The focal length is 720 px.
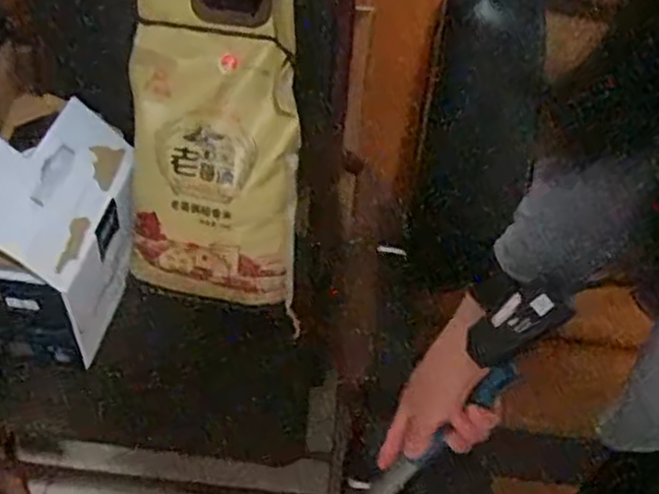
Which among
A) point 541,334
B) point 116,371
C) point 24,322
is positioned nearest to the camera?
point 541,334

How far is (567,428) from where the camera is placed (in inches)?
21.18

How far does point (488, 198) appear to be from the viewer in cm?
105.5

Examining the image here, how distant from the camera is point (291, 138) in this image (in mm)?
958

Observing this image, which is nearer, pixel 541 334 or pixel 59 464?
pixel 541 334

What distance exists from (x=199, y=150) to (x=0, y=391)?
1.368 feet

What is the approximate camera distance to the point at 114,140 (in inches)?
40.97

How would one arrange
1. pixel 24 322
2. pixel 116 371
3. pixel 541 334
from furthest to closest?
1. pixel 116 371
2. pixel 24 322
3. pixel 541 334

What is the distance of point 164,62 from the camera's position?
0.94 meters

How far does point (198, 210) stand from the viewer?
0.95 meters

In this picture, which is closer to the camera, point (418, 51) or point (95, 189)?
point (95, 189)

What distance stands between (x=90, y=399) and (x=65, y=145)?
0.35 meters

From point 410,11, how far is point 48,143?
521mm

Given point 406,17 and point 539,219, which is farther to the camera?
point 406,17

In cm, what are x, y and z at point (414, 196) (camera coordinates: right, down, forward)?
(12.1, -7.1, 103.5)

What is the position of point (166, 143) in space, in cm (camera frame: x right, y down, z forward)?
(-21.4, -13.6, 95.9)

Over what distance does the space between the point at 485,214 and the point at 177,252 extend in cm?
44.6

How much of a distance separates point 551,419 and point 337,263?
54.0cm

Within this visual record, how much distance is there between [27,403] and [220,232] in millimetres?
352

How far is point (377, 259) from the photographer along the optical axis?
1053 mm

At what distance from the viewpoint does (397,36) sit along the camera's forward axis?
40.89 inches

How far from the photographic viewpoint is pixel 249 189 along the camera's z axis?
95.3 centimetres

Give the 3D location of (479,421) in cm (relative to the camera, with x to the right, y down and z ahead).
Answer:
(11.9, 13.9, 56.1)
